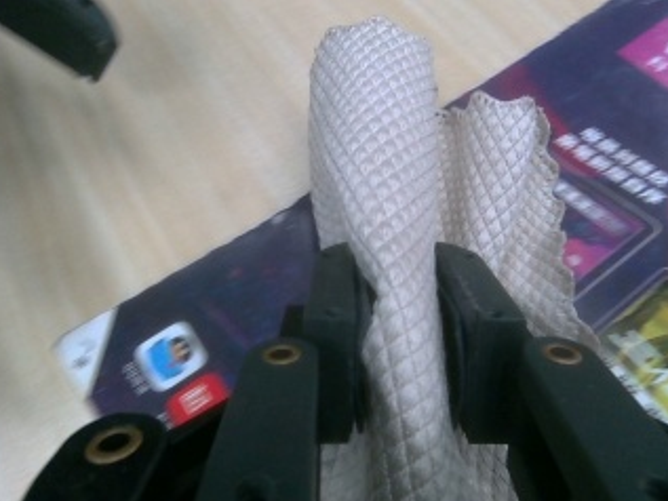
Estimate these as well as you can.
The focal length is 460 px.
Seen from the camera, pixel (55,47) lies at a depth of 125 mm.
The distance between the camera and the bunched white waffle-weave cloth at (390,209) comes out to 82 mm.
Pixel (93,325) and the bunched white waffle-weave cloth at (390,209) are 77 mm apart.
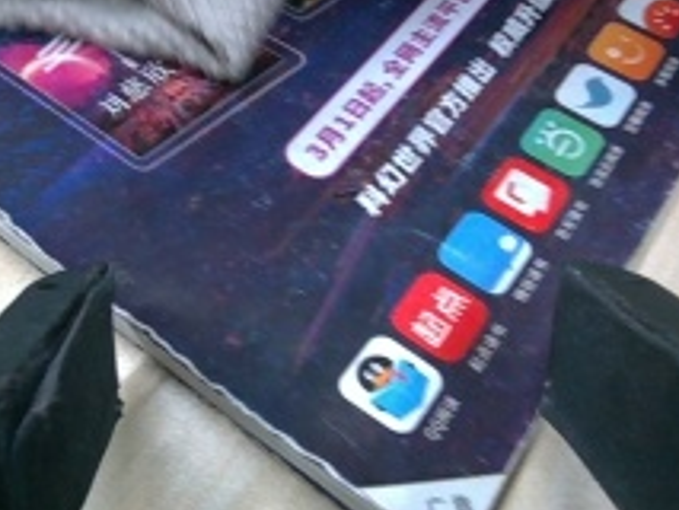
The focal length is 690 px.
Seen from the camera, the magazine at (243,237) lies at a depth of 116 mm.
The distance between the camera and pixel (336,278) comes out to 113 mm.
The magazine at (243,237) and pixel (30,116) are 48 mm apart.
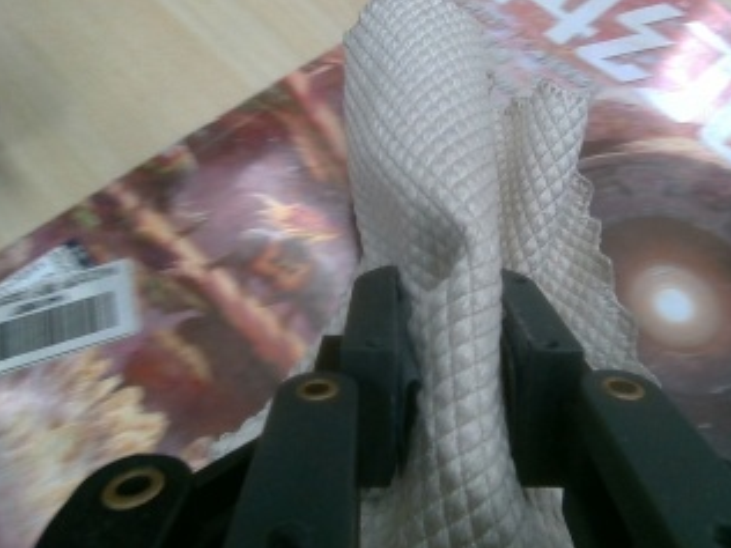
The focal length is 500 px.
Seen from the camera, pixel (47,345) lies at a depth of 116 mm.
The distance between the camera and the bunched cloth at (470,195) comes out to 85 mm.
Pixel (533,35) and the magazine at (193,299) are 130 mm apart.
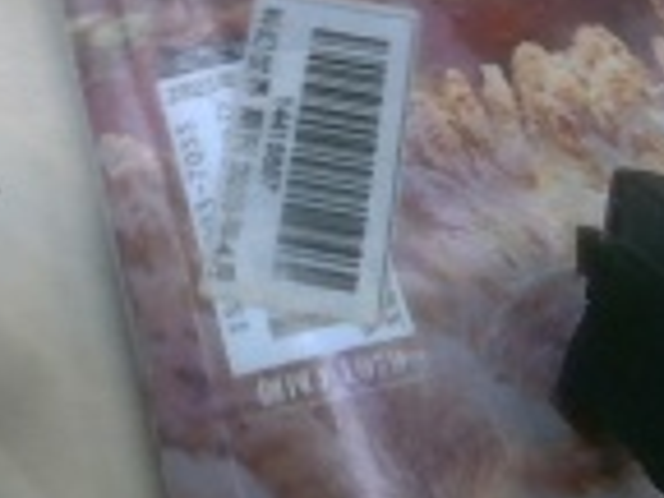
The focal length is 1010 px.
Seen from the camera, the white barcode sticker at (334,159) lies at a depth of 129 mm.
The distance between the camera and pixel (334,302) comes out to 125 mm.
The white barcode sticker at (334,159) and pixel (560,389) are 39 mm apart.
